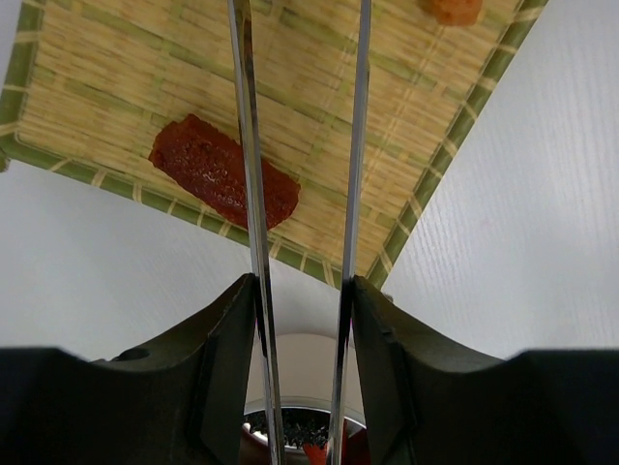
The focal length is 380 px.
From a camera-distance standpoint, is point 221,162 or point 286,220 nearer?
point 221,162

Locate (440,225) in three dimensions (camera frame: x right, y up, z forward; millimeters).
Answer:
(72, 6, 210)

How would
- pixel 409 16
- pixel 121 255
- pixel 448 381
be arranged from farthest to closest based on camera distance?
pixel 121 255 > pixel 409 16 > pixel 448 381

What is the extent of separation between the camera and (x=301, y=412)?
0.22m

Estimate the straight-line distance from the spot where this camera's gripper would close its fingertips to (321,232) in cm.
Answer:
6.0

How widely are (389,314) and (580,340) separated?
0.21m

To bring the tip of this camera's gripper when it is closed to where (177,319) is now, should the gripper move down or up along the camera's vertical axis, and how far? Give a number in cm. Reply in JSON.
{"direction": "down", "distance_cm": 3.5}

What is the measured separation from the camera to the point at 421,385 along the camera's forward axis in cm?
6.1

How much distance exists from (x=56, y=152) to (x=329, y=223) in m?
0.14

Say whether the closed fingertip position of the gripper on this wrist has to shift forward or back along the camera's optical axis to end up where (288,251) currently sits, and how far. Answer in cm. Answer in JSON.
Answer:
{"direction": "forward", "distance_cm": 5.9}

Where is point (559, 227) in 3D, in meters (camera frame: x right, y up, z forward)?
(0.139, 0.005, 0.208)

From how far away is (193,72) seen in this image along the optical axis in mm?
181

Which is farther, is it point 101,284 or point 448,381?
point 101,284

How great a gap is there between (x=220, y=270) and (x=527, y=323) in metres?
0.19

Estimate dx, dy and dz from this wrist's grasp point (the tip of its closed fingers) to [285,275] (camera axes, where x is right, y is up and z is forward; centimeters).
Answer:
(-1.3, -0.4, 7.8)

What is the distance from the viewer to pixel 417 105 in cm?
18.1

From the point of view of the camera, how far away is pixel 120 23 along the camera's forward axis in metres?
0.17

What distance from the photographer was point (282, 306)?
0.24 meters

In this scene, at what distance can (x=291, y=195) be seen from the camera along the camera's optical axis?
0.625 ft

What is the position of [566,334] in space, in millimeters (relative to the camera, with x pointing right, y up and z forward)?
(162, -62, 236)

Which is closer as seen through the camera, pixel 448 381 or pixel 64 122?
pixel 448 381

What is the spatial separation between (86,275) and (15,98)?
10.7cm

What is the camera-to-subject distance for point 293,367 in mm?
206

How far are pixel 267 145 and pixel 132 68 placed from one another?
0.07 metres

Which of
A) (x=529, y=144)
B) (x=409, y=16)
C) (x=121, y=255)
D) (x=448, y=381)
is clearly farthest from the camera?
(x=121, y=255)

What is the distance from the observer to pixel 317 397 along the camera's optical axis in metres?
0.19
